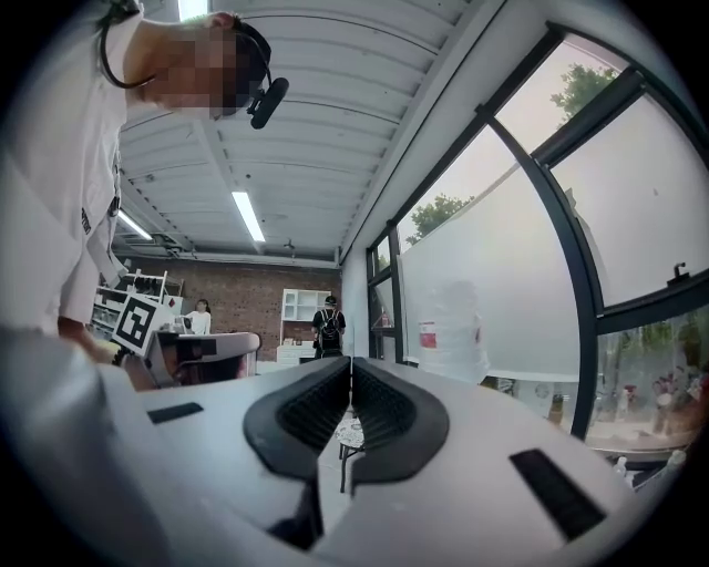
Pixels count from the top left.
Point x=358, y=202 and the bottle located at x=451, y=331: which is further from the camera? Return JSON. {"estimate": "point x=358, y=202"}
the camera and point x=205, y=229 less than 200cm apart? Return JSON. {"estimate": false}
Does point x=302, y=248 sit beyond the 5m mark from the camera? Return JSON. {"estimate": false}
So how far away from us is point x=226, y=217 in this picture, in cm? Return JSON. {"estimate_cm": 236.7}
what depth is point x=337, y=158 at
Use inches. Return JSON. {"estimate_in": 62.7}
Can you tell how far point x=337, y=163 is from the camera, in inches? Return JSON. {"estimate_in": 65.0}
